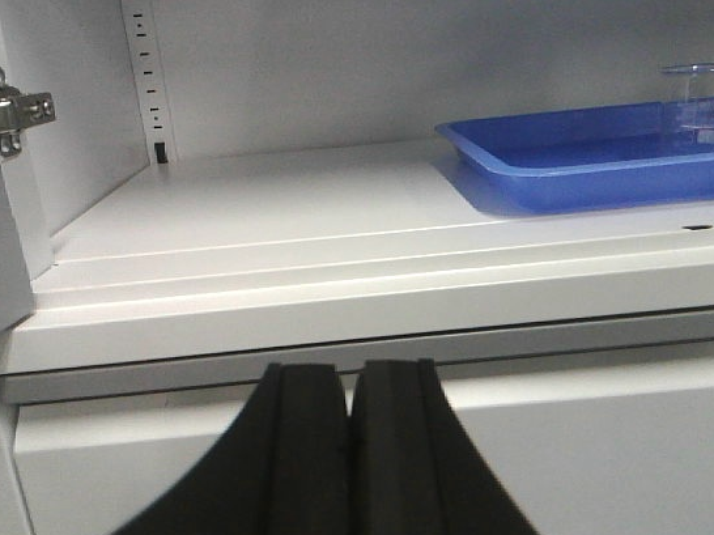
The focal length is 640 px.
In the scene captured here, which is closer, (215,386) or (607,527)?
(215,386)

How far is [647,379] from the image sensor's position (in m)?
0.353

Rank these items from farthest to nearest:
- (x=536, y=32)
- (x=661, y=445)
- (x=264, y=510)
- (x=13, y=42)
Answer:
(x=536, y=32), (x=13, y=42), (x=661, y=445), (x=264, y=510)

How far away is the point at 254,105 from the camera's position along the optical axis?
718 mm

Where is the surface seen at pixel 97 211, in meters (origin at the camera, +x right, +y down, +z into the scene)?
(-0.209, -0.046, 0.519)

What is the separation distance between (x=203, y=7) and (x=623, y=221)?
19.95 inches

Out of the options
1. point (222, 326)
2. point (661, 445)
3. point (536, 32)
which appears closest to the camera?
point (222, 326)

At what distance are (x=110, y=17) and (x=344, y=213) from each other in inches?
14.26

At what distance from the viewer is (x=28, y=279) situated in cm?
32.8

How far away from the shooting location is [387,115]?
733mm

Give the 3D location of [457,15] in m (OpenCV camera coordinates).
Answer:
(0.110, -0.279, 0.705)

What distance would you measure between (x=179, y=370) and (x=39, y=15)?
296mm

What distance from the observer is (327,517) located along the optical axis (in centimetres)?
8.0

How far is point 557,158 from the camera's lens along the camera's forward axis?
565mm

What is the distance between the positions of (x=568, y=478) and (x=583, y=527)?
35mm

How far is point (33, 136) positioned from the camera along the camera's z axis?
0.428 meters

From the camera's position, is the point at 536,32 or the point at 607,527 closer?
the point at 607,527

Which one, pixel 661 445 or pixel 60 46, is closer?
pixel 661 445

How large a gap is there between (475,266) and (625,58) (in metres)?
0.511

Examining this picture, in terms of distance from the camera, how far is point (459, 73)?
725mm

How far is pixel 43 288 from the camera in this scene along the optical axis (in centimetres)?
35.2

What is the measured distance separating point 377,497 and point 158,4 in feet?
2.316

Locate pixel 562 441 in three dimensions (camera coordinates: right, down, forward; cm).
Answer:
(11.1, 9.4, 35.7)
